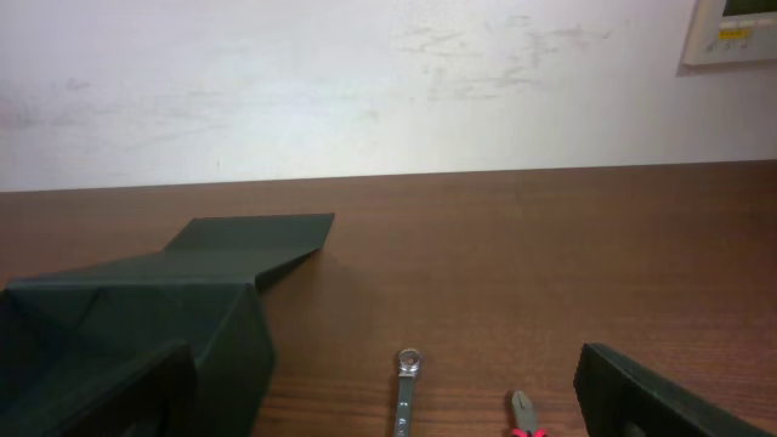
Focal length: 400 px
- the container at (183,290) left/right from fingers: left 15.8 centimetres
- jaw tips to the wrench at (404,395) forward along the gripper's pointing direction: 14.3 centimetres
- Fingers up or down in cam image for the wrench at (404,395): down
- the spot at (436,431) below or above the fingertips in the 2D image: below
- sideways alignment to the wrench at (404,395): right 1.4 centimetres
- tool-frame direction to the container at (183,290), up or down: down
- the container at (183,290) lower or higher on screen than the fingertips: higher
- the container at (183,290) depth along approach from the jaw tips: 18.1 centimetres
